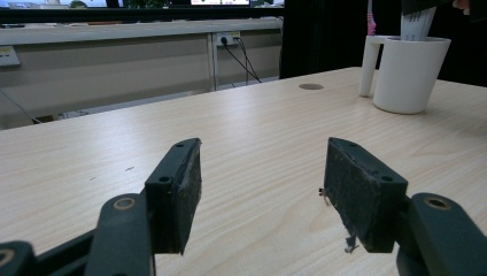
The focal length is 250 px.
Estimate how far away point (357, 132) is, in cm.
30.7
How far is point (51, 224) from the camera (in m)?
0.179
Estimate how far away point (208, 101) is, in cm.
42.5
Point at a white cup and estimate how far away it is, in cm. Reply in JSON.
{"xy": [411, 60], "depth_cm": 31.7}
